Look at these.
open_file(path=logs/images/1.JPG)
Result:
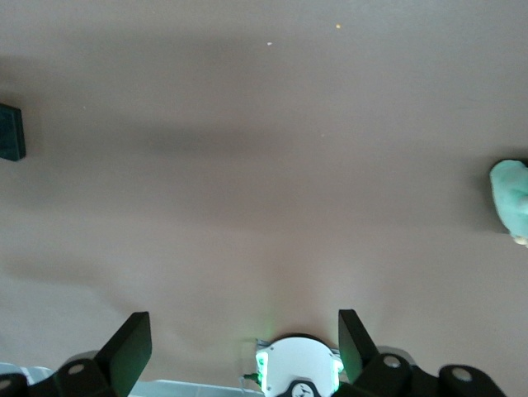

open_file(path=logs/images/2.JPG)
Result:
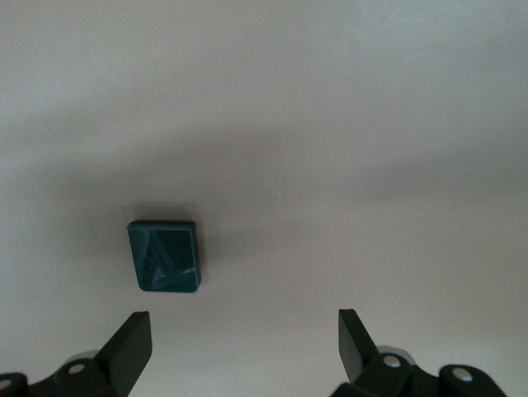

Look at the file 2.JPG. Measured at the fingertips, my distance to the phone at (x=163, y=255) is 8.1 in.
